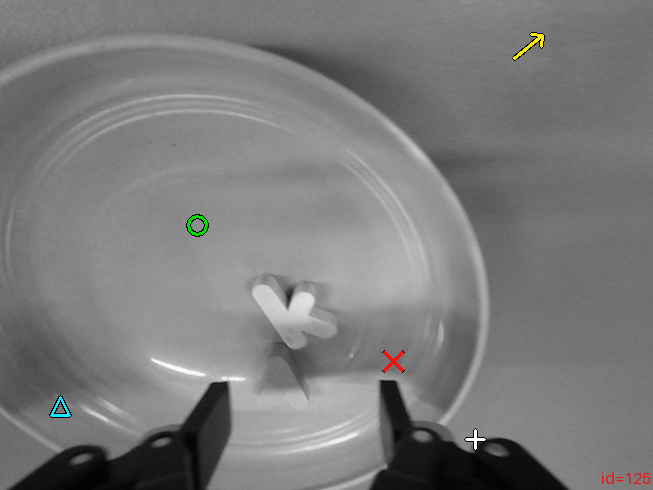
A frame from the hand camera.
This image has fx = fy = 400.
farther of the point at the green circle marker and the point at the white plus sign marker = point at the white plus sign marker
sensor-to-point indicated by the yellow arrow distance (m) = 0.117
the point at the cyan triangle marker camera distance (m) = 0.174
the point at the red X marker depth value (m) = 0.167
